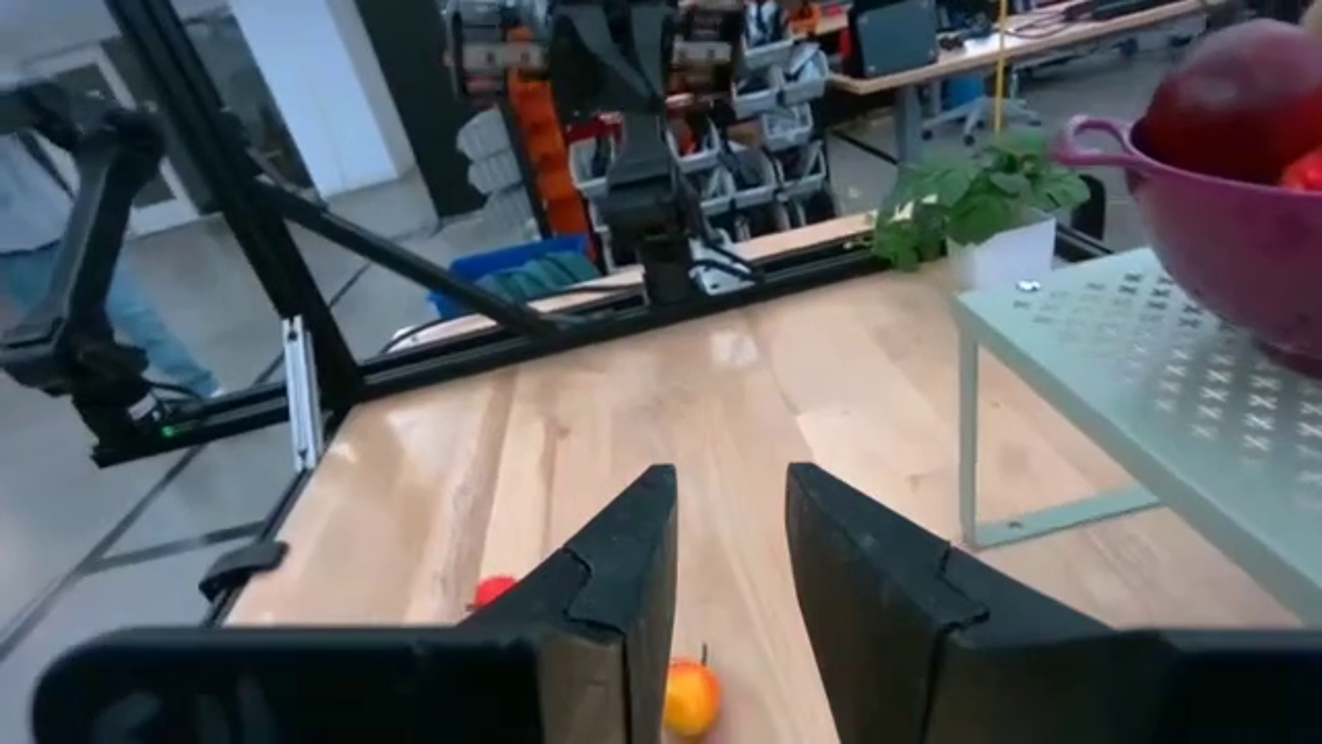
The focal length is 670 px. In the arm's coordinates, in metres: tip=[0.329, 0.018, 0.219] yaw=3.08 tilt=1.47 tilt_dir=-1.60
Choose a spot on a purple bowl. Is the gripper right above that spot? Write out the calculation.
Purple bowl: pixel (1236, 230)
Where the gripper would land: below the picture
Gap right in the picture ≈ 0.140 m
Gap up in the picture ≈ 0.083 m
Picture right, in the arm's axes = (cos(yaw), sin(yaw)) = (cos(3.08), sin(3.08)) = (-0.998, 0.062)
Picture up, in the arm's axes = (-sin(yaw), cos(yaw)) = (-0.062, -0.998)
Move = gap right × picture right + gap up × picture up = 0.140 × (-0.998, 0.062) + 0.083 × (-0.062, -0.998) = (-0.145, -0.074) m
Target = tip + move = (0.329, 0.018) + (-0.145, -0.074) = (0.184, -0.056) m
Distance to move = √((-0.145)² + (-0.074)²) = 0.163 m
Lined up (within 0.02 m)? 0.163 ≥ 0.02, so no
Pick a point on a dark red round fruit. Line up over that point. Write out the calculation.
Dark red round fruit: pixel (1232, 120)
Where the gripper would land: below the picture
Gap right in the picture ≈ 0.166 m
Gap up in the picture ≈ 0.122 m
Picture right, in the arm's axes = (cos(yaw), sin(yaw)) = (cos(3.08), sin(3.08)) = (-0.998, 0.062)
Picture up, in the arm's axes = (-sin(yaw), cos(yaw)) = (-0.062, -0.998)
Move = gap right × picture right + gap up × picture up = 0.166 × (-0.998, 0.062) + 0.122 × (-0.062, -0.998) = (-0.173, -0.111) m
Target = tip + move = (0.329, 0.018) + (-0.173, -0.111) = (0.156, -0.093) m
Distance to move = √((-0.173)² + (-0.111)²) = 0.206 m
Lined up before the move (within 0.02 m)? 0.206 ≥ 0.02, so no
